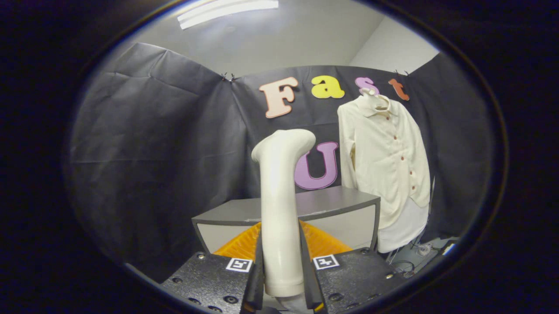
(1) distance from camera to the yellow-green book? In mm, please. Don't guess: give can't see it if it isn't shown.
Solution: can't see it
(2) Say which is more distant from the camera: the cream button-up shirt or the spot at pixel (364,226). Don't guess: give can't see it if it isn't shown.
Solution: The cream button-up shirt.
